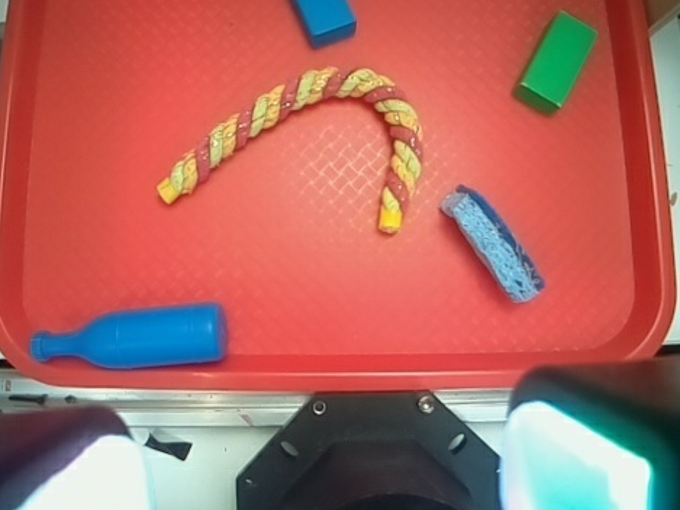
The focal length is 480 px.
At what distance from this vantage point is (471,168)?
297mm

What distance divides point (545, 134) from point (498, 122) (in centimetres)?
3.1

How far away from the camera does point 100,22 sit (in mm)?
302

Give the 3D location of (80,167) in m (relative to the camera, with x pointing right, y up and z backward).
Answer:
(-0.165, 0.056, -0.296)

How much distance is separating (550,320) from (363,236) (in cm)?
12.5

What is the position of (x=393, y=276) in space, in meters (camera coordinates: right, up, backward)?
(0.033, -0.013, -0.293)

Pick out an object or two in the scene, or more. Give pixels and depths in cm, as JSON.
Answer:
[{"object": "tray", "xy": [6, 178], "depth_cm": 28.4}, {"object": "sponge", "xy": [493, 245], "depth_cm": 26.8}]

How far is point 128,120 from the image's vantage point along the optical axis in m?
0.298

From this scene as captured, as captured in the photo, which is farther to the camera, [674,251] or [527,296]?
[674,251]

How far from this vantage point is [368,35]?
30.4 centimetres

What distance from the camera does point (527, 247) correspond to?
0.294 metres

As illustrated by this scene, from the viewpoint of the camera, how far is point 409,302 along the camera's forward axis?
0.292m

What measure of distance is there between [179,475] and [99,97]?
0.245 metres

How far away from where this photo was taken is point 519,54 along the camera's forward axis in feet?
0.997

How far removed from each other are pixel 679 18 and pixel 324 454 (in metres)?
0.379

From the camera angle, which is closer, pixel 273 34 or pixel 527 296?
pixel 527 296

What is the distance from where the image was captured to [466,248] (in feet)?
0.964
